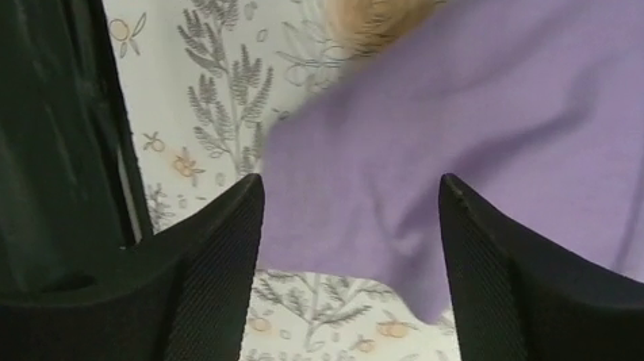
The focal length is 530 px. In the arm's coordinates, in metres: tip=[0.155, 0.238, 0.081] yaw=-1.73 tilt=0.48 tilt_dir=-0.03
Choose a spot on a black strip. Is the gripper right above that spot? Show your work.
Black strip: at (3, 57)
Where the gripper would land: (364, 96)
Gap right in the picture ≈ -0.151 m
Gap up in the picture ≈ 0.013 m
Picture right, in the arm's axes = (cos(yaw), sin(yaw)) = (cos(-1.73), sin(-1.73)) = (-0.159, -0.987)
Picture up, in the arm's axes = (-sin(yaw), cos(yaw)) = (0.987, -0.159)
Move = gap right × picture right + gap up × picture up = -0.151 × (-0.159, -0.987) + 0.013 × (0.987, -0.159) = (0.037, 0.147) m
Target = tip + move = (0.155, 0.238) + (0.037, 0.147) = (0.192, 0.385) m
Length of the move = √(0.037² + 0.147²) = 0.152 m
Lined up (within 0.02 m)? 0.152 ≥ 0.02, so no
